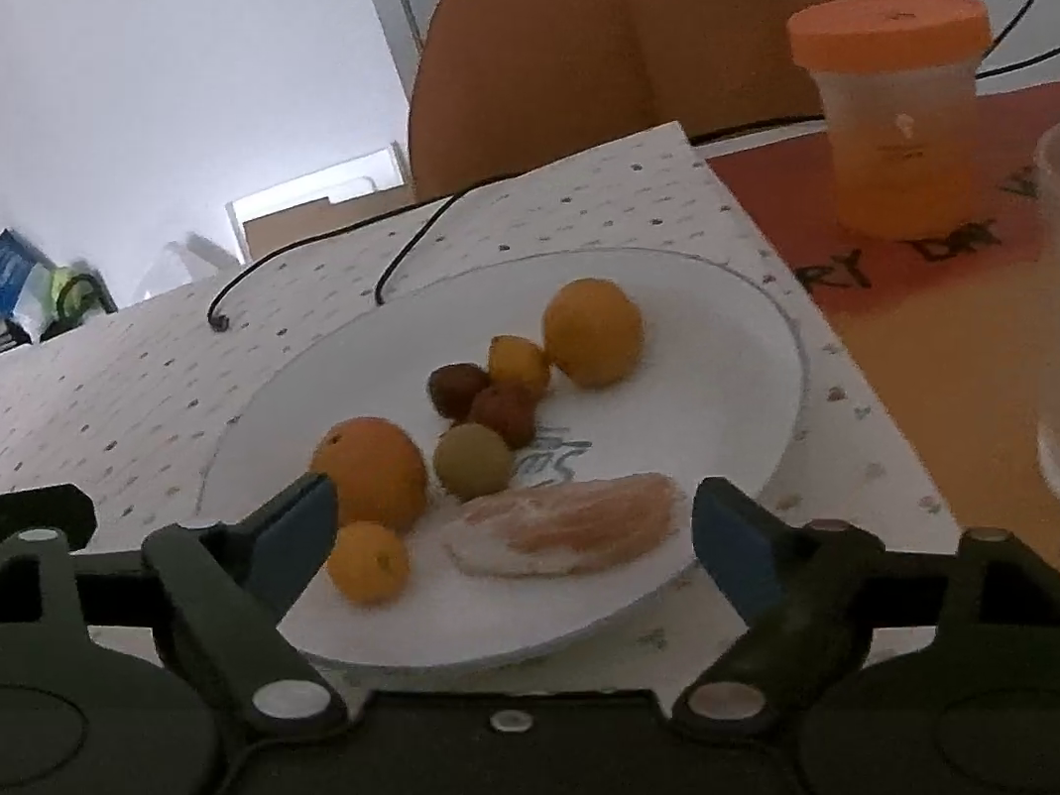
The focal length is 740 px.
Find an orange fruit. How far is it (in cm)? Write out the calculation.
Pixel: (377, 467)
Edge pixels: (344, 422), (404, 531)
Size in pixels = √((404 - 344)² + (531 - 422)²) = 124 px
Physical size ≈ 4.1 cm
Depth = focal length · physical size / size in pixels = 740 · 4.1 / 124 = 24.5 cm
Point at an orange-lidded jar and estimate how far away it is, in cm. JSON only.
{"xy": [894, 64], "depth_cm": 27.3}
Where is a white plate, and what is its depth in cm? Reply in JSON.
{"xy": [713, 399], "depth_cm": 23.4}
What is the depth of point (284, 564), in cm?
11.0
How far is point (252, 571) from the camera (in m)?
0.101
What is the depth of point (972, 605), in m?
0.066
